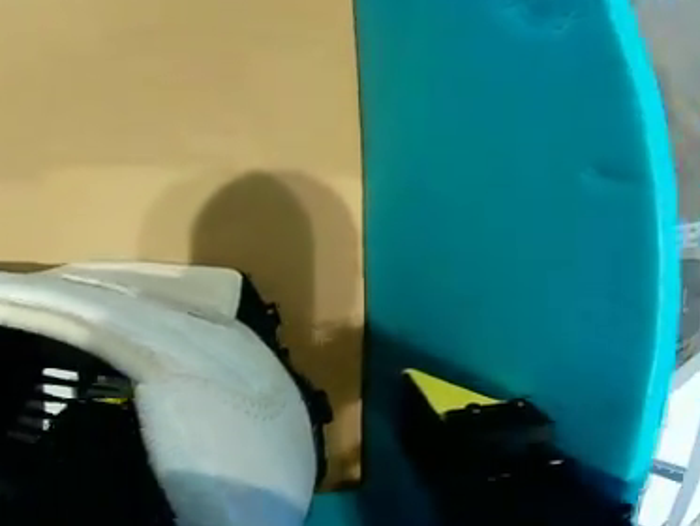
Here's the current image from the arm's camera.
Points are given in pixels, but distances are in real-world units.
### What's the length of the vector from pixel (250, 96) to pixel (340, 325)?
roughly 4.2 inches

### Along the viewing direction, how far away is pixel (250, 96)?
I'd estimate 6.1 inches.

### Camera-to-pixel (340, 325) range?
Maybe 6.6 inches.

### Measure pixel (426, 256) to pixel (53, 156), straight line.
Around 6.1 inches.

